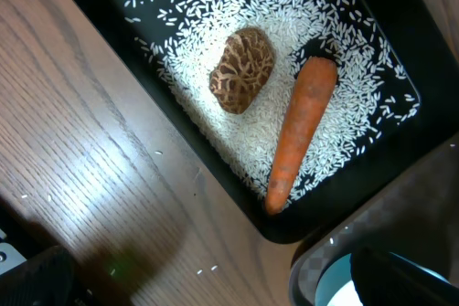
For alignment with the black tray at column 314, row 214, what lateral step should the arm take?
=> 9.1 cm to the right
Which vertical adjustment, up or down in the camera picture, aims the jaws straight at the carrot at column 316, row 78?
=> up
If the gripper moves 20 cm in the direction it points, is it still short of the black tray at column 314, row 214, or not?
=> no
